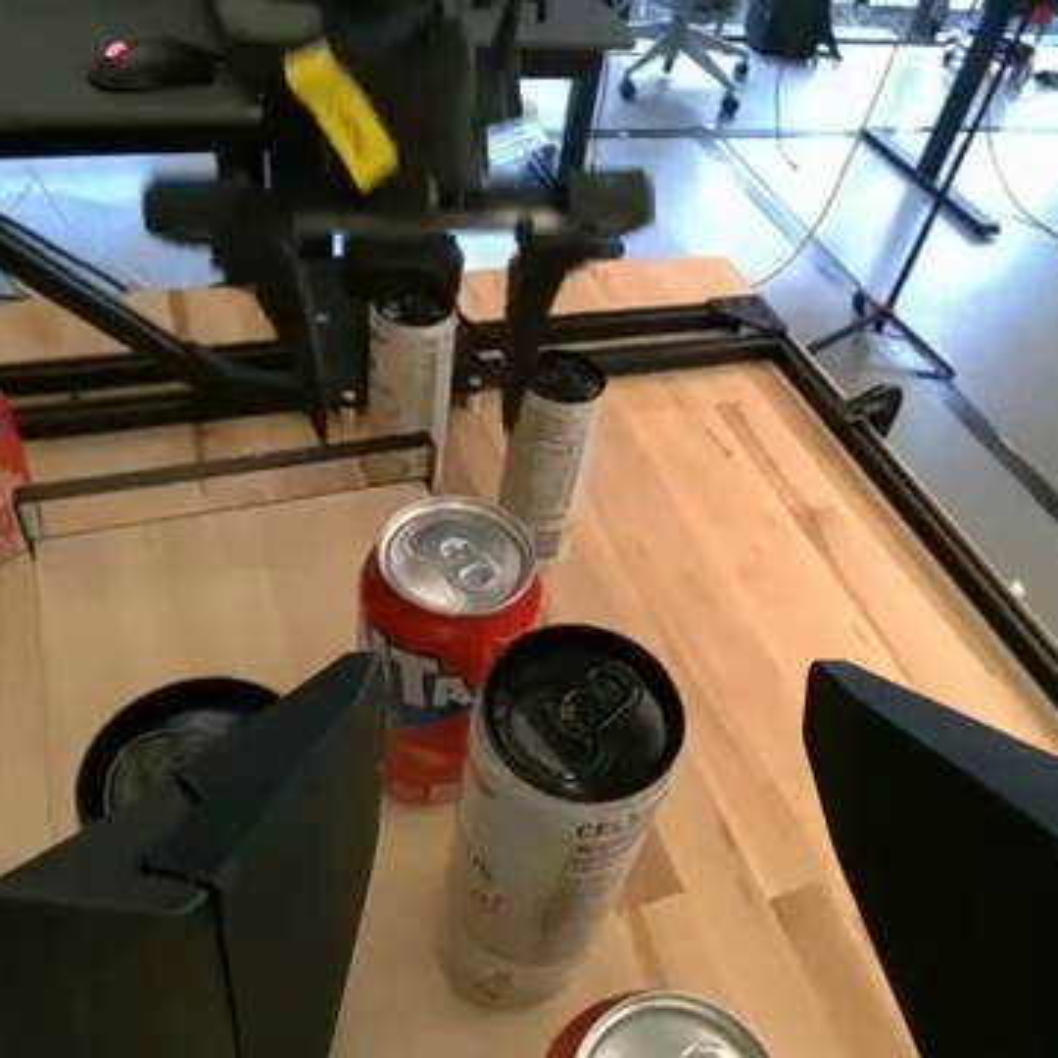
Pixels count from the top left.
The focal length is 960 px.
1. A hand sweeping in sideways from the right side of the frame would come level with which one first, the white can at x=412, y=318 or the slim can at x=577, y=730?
The slim can
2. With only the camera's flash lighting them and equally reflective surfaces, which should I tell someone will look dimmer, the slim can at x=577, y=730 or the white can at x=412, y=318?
The white can
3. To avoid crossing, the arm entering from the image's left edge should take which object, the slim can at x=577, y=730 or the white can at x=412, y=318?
The white can
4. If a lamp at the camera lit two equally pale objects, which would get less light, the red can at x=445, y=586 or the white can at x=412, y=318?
The white can
